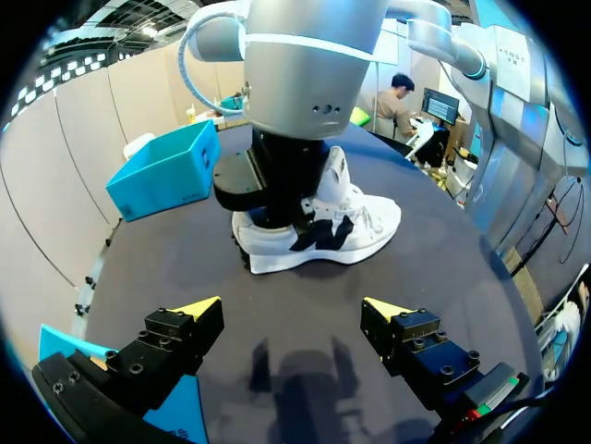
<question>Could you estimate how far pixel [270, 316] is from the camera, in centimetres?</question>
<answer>25.5 centimetres</answer>
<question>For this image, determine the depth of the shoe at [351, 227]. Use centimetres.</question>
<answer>28.3 centimetres</answer>
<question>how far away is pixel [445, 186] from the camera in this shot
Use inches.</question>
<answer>68.8 inches</answer>
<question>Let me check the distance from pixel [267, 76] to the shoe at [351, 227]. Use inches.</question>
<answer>9.1 inches</answer>
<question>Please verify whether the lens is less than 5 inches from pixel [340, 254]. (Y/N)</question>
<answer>N</answer>
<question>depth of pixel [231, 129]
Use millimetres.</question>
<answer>937 millimetres</answer>
